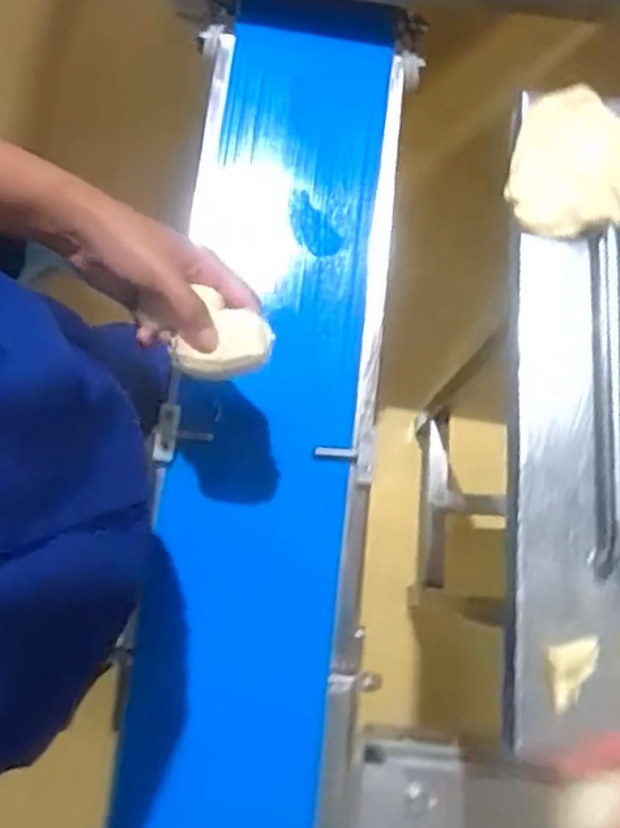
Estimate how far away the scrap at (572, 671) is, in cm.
45.2
